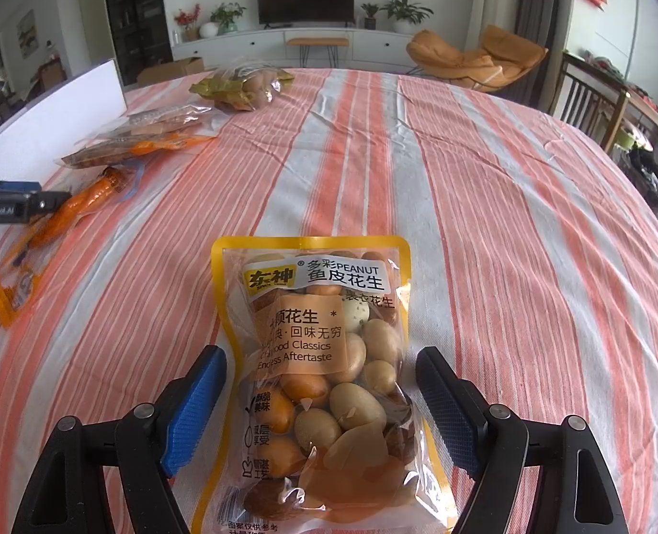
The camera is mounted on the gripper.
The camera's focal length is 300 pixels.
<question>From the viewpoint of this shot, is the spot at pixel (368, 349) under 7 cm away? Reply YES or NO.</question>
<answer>NO</answer>
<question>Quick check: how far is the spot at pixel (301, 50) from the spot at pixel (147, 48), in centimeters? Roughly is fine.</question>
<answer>174 cm</answer>
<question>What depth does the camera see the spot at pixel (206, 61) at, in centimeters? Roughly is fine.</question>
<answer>218 cm</answer>
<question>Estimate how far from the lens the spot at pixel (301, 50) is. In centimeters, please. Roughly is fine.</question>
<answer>207 cm</answer>
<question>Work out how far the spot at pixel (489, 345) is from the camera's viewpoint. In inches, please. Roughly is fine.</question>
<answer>5 in</answer>
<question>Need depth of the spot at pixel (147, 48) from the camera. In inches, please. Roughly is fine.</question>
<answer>80 in</answer>
